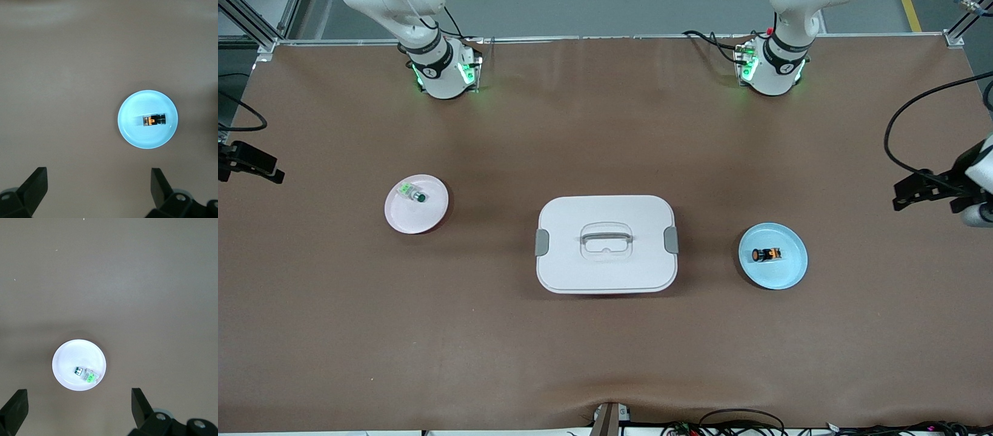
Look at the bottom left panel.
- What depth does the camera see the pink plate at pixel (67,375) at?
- 61.4 cm
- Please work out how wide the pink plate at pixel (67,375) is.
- 18.6 cm
